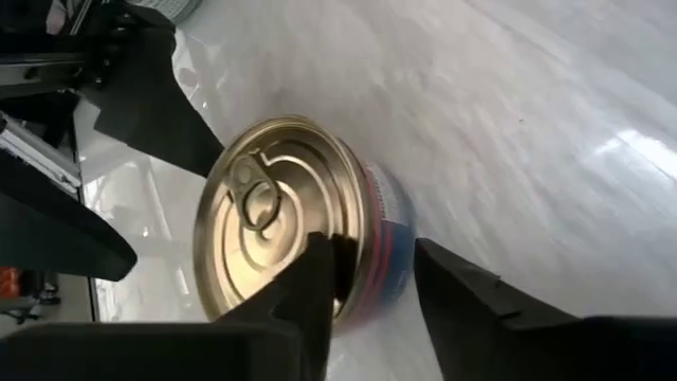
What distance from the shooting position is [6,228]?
8.5 cm

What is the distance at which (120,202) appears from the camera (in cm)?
30.6

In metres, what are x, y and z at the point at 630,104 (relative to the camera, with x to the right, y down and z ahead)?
(0.087, -0.026, 0.102)

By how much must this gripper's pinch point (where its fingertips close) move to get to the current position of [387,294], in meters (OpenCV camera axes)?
(0.006, 0.021, 0.021)

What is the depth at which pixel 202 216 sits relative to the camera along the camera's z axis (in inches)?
5.74

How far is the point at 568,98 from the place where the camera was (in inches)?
4.42

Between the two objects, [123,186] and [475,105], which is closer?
[475,105]

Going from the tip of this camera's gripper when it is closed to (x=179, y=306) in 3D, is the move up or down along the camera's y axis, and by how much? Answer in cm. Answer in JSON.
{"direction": "down", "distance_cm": 5.8}

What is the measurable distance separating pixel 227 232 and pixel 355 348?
0.073 metres

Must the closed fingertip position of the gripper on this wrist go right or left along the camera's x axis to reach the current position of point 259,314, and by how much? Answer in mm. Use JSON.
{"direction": "left", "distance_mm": 25}

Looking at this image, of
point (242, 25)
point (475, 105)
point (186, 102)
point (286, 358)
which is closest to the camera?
point (286, 358)

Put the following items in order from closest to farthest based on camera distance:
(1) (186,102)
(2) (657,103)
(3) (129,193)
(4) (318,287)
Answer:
(4) (318,287) → (2) (657,103) → (1) (186,102) → (3) (129,193)

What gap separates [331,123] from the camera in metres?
0.173

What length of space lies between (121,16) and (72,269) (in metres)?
0.117

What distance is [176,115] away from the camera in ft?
0.522

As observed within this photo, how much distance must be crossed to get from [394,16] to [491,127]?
7.4cm

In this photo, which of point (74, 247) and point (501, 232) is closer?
point (74, 247)

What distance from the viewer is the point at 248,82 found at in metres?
0.219

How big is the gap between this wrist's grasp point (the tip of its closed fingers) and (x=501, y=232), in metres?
0.046

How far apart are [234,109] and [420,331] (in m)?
0.174

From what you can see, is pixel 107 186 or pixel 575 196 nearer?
pixel 575 196

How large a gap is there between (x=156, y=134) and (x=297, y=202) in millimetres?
92

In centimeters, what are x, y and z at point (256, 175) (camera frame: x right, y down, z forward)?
(-3.2, -0.6, 12.8)

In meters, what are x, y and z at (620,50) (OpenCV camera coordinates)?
(0.087, -0.044, 0.106)

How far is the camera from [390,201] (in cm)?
12.9

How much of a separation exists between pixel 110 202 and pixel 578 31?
1.201 feet

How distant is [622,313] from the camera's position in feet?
0.316
